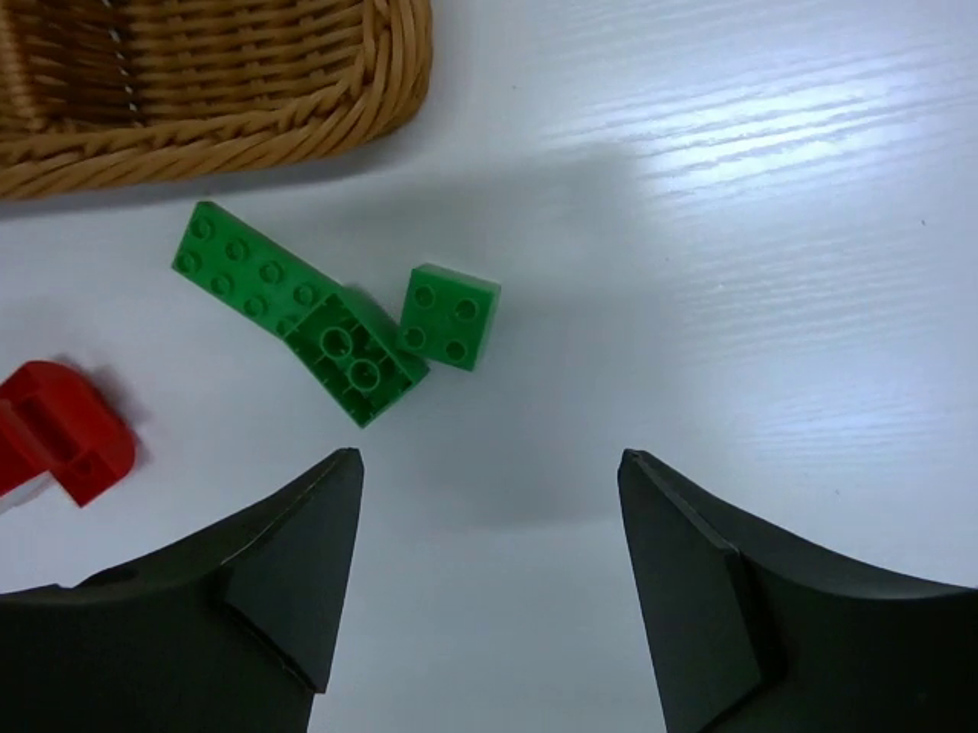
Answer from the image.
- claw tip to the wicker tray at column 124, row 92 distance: 19.4 centimetres
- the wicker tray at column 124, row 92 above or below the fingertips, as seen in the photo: above
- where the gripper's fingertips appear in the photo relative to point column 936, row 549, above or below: above
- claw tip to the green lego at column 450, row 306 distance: 8.3 centimetres
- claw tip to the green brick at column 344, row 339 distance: 10.8 centimetres
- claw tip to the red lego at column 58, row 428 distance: 19.4 centimetres
